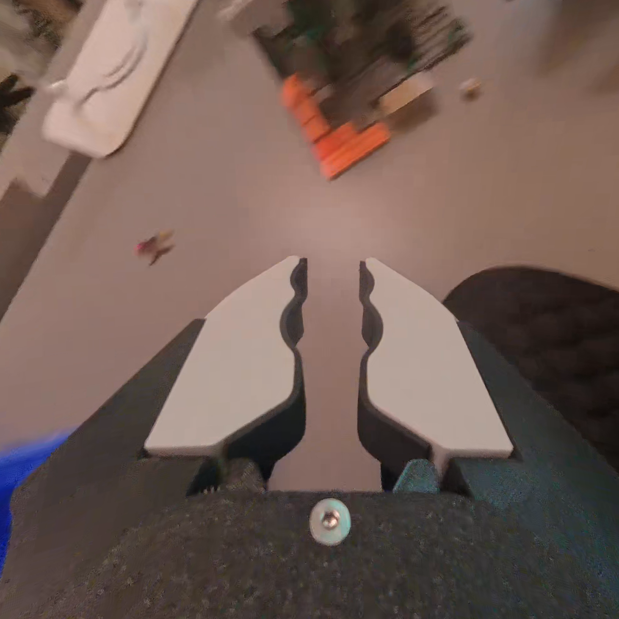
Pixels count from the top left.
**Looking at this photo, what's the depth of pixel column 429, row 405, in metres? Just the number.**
0.070

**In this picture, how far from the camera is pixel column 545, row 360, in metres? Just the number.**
0.152

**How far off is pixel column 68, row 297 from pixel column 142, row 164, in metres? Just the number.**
0.150

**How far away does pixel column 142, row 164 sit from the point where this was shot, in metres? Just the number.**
0.342

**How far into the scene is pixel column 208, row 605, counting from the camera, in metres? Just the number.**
0.045

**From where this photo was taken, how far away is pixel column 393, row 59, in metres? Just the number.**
0.228

